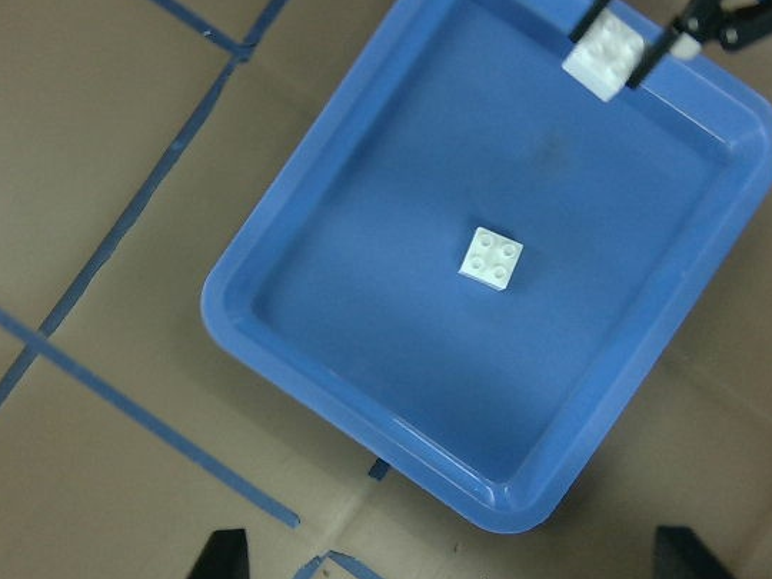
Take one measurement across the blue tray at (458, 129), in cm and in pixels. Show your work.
Physical size ≈ 26.5 cm
Edges: (325, 109), (665, 342)
Size in pixels = √((665 - 325)² + (342 - 109)²) = 412 px
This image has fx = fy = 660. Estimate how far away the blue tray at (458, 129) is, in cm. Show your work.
Depth = focal length · physical size / size in pixels = 660 · 26.5 / 412 = 42.5 cm
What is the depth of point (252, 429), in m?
0.451
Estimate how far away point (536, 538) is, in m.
0.452
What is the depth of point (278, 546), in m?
0.450
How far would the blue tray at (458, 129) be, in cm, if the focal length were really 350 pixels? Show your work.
Depth = focal length · physical size / size in pixels = 350 · 26.5 / 412 = 22.5 cm
